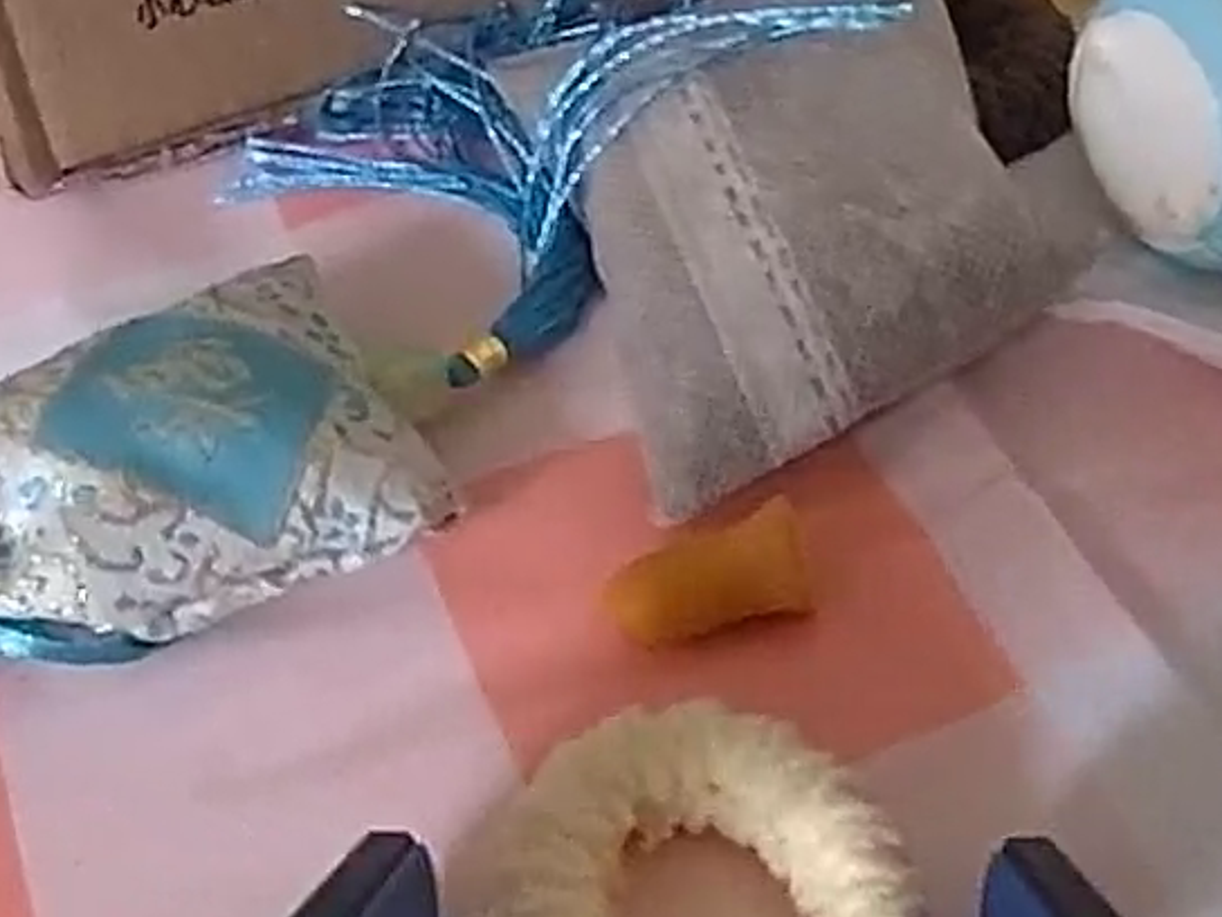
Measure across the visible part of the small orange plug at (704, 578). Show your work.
Actual span ≈ 2.3 cm
Edges: (605, 604), (808, 552)
Span in the image = √((808 − 605)² + (604 − 552)²) = 210 px
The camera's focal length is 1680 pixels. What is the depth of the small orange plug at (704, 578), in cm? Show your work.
Depth = focal length × actual span / span in the image = 1680 × 2.3 / 210 = 18.4 cm
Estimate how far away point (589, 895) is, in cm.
15.7
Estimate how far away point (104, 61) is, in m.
0.223
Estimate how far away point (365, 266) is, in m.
0.228
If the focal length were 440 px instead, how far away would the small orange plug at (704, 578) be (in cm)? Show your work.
Depth = focal length × actual span / span in the image = 440 × 2.3 / 210 = 4.8 cm
